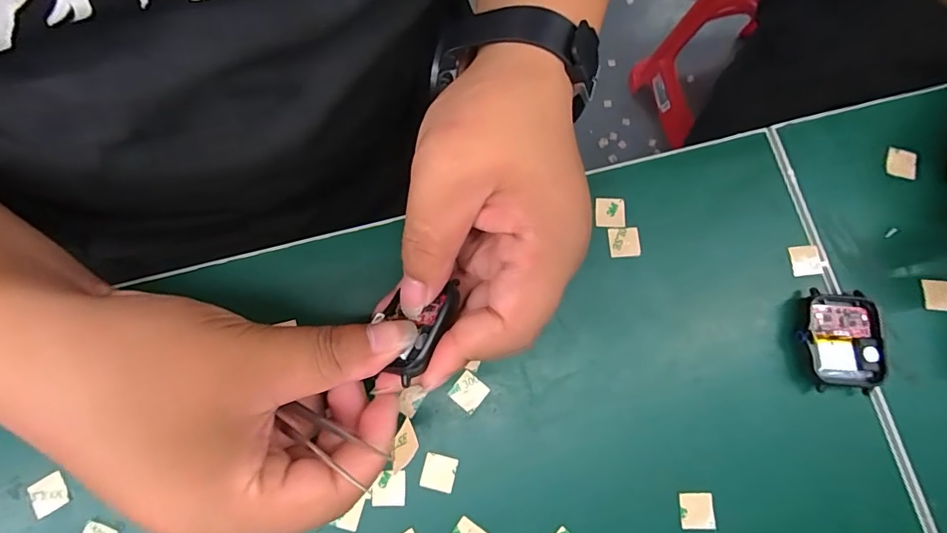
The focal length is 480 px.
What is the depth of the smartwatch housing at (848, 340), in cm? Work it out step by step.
Opposite edges: (856, 290), (856, 388)
Physical span ~ 4.8 cm
Span in the image = 388 - 290 = 98 px
Distance = focal length * physical span / span in the image = 480 * 4.8 / 98 = 23.5 cm
